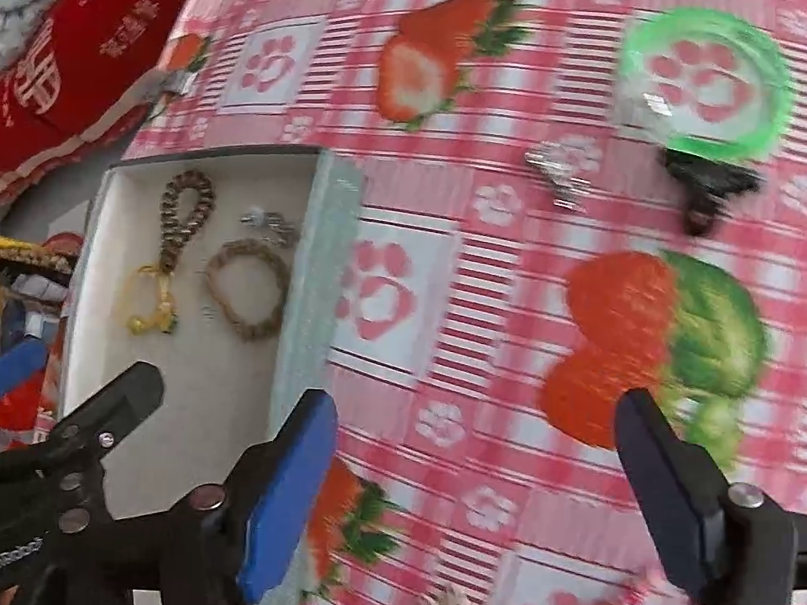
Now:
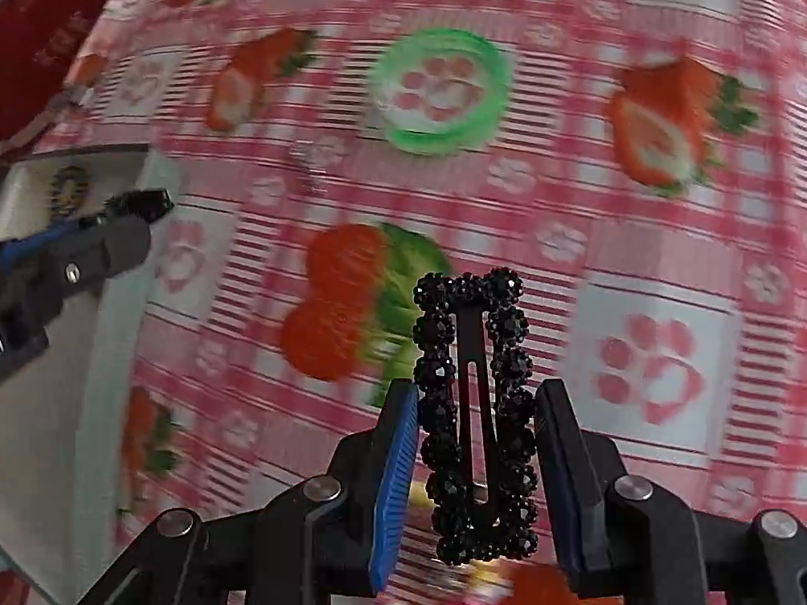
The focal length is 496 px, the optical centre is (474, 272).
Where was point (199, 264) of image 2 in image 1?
[407, 301]
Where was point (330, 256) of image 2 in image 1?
[604, 293]
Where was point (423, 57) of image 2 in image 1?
[670, 39]
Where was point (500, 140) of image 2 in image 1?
[785, 150]
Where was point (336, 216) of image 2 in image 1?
[603, 240]
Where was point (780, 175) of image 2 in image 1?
out of view
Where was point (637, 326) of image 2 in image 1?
out of view
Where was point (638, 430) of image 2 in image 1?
out of view
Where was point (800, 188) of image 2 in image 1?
out of view
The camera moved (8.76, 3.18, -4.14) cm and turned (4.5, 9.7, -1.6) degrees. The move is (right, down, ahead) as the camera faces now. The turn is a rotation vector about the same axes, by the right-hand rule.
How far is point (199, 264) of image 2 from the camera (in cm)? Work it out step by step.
Same point in image 1: (407, 301)
Lens distortion: too large to triangulate
Depth ≈ 24.5 cm
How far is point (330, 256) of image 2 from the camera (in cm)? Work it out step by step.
Same point in image 1: (604, 293)
Lens distortion: small
Without the rotation = (604, 293) rotated by (-4.5, -9.7, 1.6) degrees = (517, 334)
Parallax in x = 517 − 330 = 187 px
Pixels from centre = 517 − 474 = 43 px
Depth = (focal length × move right − pixels from centre × move ahead) / parallax = (496 × 8.76 − 43 × (-4.14)) / 187 = (4344.96 − (-178.02)) / 187 = 4522.98 / 187 = 24.2 cm
